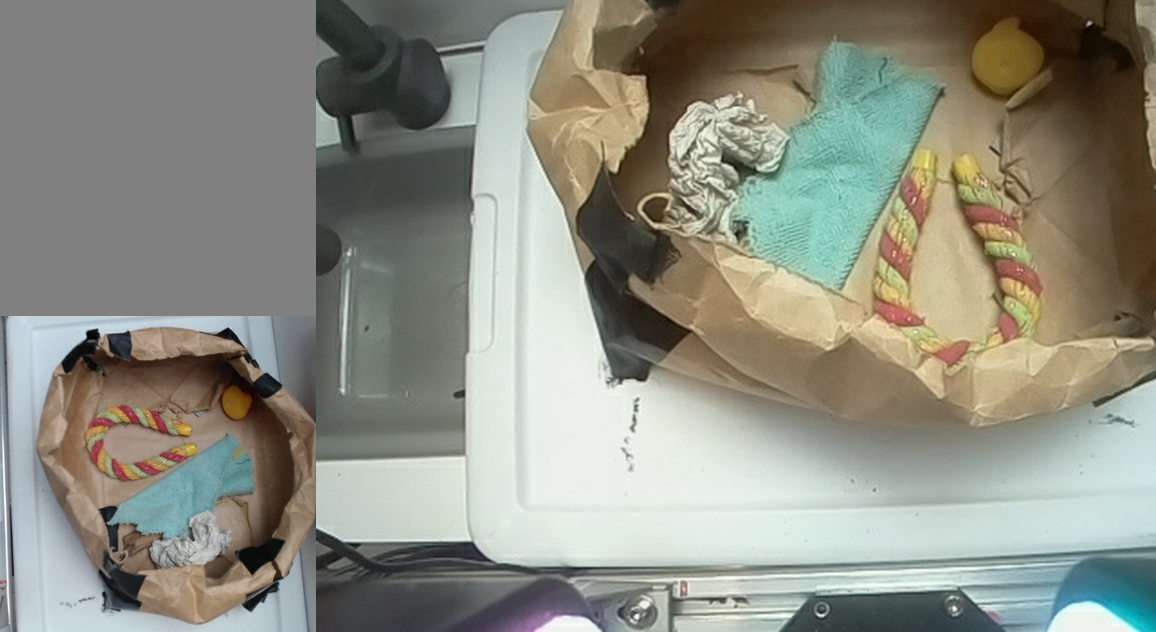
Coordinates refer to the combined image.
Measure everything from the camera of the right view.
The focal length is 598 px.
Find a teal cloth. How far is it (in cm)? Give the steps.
Pixel: (841, 161)
Edge pixels: (788, 136), (892, 192)
Size in the image = √((892 - 788)² + (192 - 136)²) = 118 px
True size ≈ 5.8 cm
Distance = focal length · true size / size in the image = 598 · 5.8 / 118 = 29.4 cm
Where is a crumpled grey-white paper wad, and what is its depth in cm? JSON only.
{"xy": [715, 154], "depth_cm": 25.7}
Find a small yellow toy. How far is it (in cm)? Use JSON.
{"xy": [1003, 55], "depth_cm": 28.7}
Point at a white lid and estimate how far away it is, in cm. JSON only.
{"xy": [855, 477], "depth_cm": 29.1}
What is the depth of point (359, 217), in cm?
33.0
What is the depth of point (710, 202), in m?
0.268
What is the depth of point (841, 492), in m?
0.291
